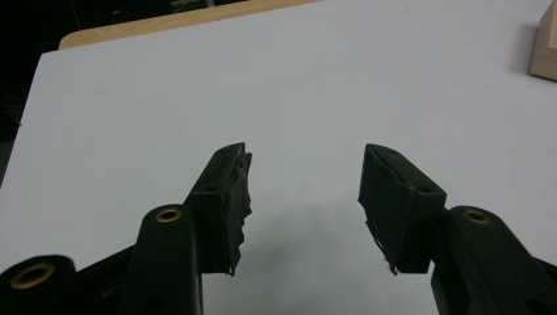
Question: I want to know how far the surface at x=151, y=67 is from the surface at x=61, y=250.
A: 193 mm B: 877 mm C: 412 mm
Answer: A: 193 mm

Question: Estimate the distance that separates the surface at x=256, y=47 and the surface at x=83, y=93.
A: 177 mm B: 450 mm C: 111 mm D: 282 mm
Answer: A: 177 mm

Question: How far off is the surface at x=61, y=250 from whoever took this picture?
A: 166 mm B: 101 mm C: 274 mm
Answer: A: 166 mm

